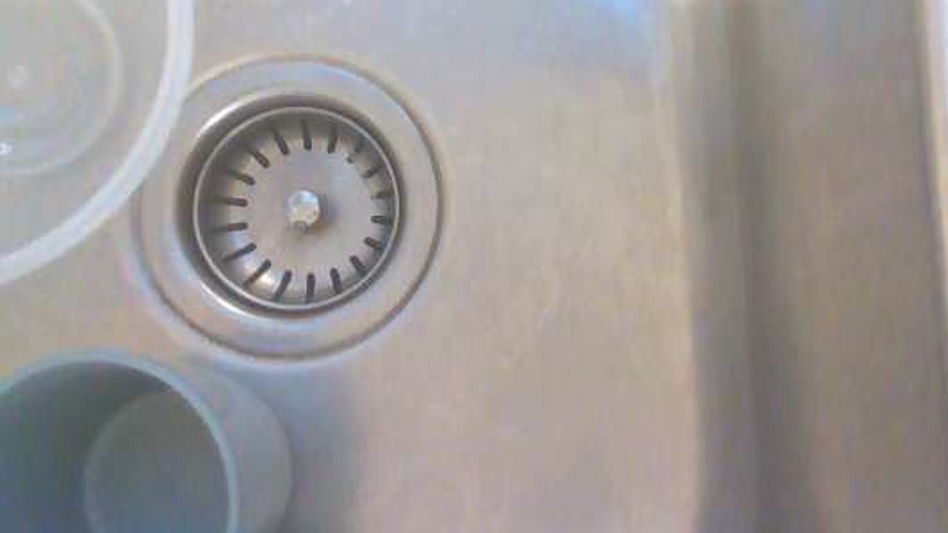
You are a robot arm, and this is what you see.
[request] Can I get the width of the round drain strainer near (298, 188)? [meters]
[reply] 0.064 m
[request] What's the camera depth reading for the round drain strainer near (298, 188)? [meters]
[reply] 0.335 m
